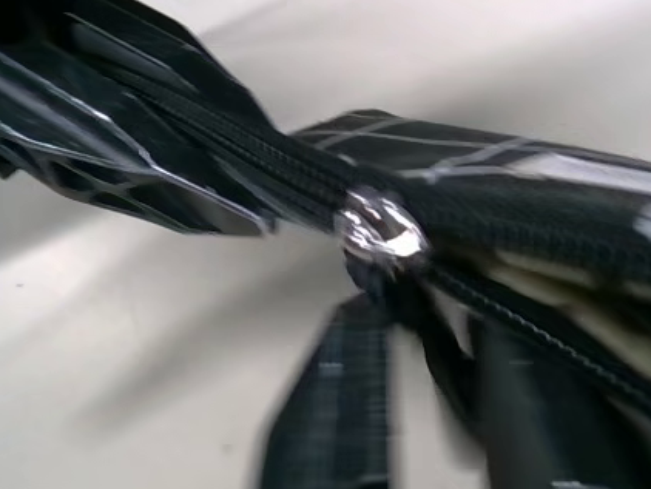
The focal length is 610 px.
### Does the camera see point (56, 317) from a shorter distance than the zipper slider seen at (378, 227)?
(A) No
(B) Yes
(A)

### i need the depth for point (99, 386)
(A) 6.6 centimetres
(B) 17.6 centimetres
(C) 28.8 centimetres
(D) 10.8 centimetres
(B)

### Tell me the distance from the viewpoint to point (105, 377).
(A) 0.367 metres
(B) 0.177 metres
(B)

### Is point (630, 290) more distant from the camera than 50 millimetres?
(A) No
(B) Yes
(B)

